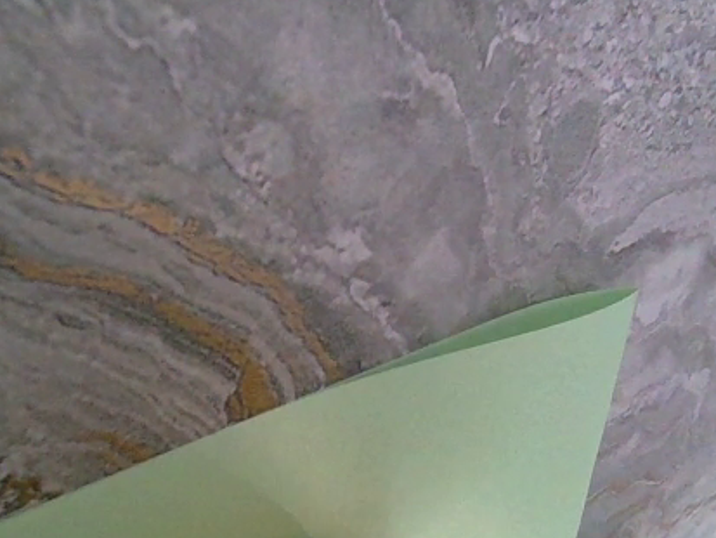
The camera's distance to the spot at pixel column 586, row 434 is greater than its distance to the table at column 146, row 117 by 6.7 cm.
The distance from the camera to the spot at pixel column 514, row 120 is 8.6 cm.
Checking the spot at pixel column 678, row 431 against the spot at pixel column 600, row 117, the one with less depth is the spot at pixel column 600, row 117.
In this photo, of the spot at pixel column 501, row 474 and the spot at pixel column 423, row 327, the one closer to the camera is the spot at pixel column 423, row 327.
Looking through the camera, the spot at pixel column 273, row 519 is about 7.9 cm away.
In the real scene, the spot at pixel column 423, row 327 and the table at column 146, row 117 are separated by 4.5 cm, point to point.
